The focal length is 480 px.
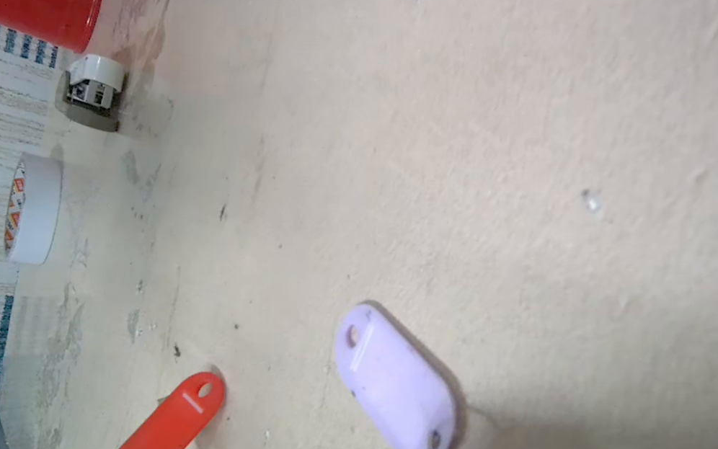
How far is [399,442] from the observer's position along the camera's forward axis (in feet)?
0.38

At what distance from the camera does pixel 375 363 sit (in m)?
0.13

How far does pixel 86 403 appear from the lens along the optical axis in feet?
1.07

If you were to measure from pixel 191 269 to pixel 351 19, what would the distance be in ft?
0.42

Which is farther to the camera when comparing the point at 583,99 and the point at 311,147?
the point at 311,147

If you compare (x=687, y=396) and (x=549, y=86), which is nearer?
(x=687, y=396)

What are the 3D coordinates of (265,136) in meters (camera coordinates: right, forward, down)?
(-0.034, 0.197, -0.031)

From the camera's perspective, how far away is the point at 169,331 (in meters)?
0.24

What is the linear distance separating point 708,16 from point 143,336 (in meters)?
0.27

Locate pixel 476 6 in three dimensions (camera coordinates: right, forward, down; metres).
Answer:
(0.031, 0.123, -0.051)

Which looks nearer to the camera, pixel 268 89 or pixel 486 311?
pixel 486 311

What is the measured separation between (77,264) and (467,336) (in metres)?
0.36

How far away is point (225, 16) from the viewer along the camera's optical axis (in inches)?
9.59

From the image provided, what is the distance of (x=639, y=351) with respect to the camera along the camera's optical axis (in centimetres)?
8.0

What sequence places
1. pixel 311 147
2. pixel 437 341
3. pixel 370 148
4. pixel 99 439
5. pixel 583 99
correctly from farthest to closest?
pixel 99 439 → pixel 311 147 → pixel 370 148 → pixel 437 341 → pixel 583 99

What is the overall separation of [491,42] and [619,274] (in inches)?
2.44

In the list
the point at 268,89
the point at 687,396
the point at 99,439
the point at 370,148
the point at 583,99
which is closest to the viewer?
the point at 687,396

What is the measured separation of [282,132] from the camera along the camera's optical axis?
18.7 cm

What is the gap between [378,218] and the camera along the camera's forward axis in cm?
13.9

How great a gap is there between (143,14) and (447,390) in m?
0.33

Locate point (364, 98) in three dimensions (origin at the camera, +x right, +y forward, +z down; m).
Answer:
(0.003, 0.153, -0.036)

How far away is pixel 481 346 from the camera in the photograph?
10.6 centimetres

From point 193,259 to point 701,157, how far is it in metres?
0.21
